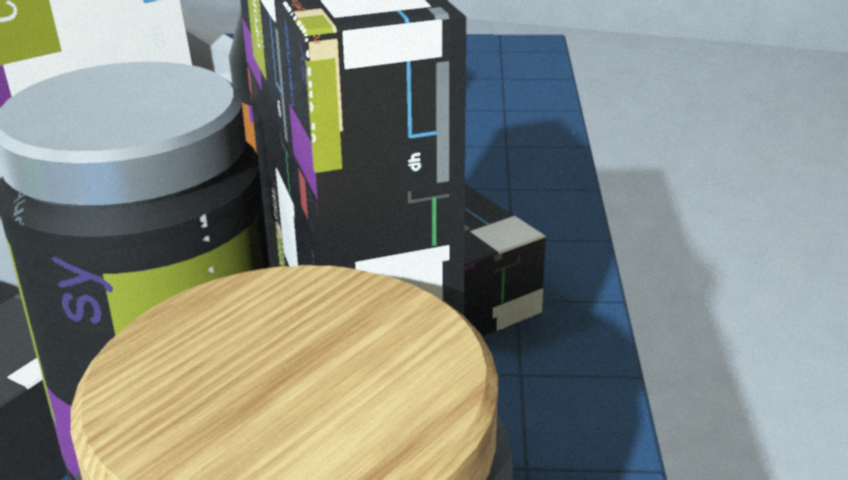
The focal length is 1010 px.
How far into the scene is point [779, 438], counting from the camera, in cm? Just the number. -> 137.1
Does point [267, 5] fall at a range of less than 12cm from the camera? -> no
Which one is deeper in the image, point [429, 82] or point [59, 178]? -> point [59, 178]
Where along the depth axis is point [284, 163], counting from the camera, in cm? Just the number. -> 24.3
